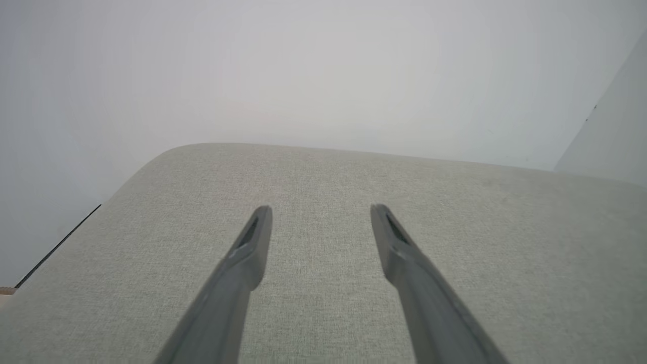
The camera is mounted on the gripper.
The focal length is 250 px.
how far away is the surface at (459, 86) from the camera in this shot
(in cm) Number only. 55.1
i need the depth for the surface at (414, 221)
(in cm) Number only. 30.2
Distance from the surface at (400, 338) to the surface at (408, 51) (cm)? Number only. 51.1
